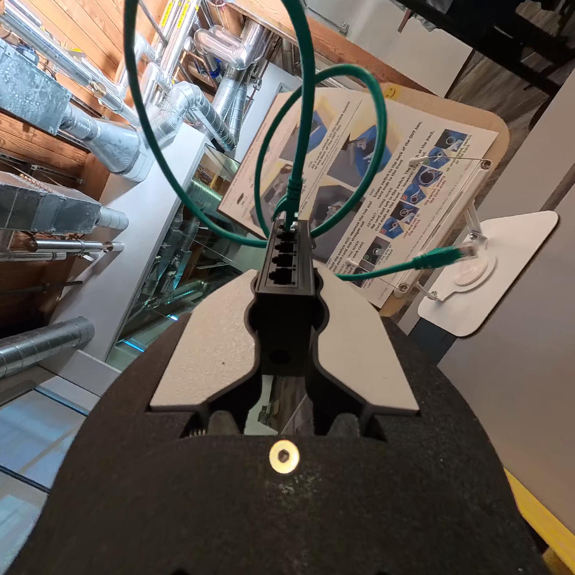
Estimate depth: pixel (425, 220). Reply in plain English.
The distance from the camera to pixel (425, 220) is 35.1 cm.
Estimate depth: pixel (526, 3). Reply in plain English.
The distance from the camera to pixel (526, 3) is 272.1 cm.
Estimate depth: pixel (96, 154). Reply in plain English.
The distance from the camera to pixel (96, 154) is 210.2 cm.
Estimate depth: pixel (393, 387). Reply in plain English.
The distance from the camera to pixel (393, 387) is 6.8 cm.
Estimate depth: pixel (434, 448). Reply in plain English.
The distance from the camera to pixel (434, 448) is 5.5 cm.
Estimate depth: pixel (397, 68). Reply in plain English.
The distance from the camera to pixel (397, 68) is 400.5 cm.
